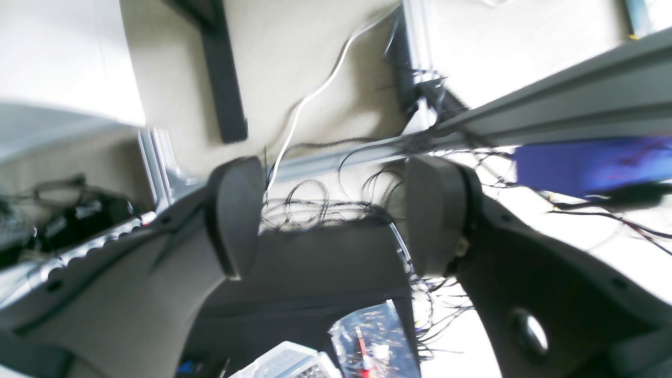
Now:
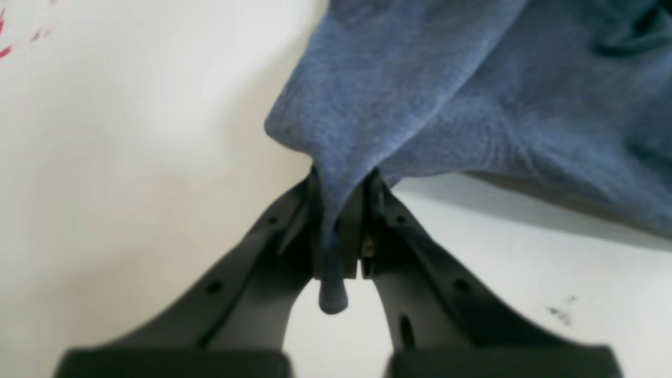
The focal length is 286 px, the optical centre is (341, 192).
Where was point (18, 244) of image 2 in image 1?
out of view
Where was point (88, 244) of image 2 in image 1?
out of view
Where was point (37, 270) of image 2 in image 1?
out of view
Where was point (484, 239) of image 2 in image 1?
out of view
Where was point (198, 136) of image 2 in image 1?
out of view
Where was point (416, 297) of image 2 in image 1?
on the gripper
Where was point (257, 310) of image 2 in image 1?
on the gripper
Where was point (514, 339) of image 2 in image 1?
on the gripper
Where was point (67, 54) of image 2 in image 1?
out of view
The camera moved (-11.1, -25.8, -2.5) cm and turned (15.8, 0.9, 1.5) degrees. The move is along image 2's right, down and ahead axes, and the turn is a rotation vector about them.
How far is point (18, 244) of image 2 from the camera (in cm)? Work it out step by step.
In image 1: out of view, so can't triangulate
Depth by eye ≈ 19.0 cm
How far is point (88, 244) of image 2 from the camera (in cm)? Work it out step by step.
In image 1: out of view, so can't triangulate
Depth by eye ≈ 18.5 cm
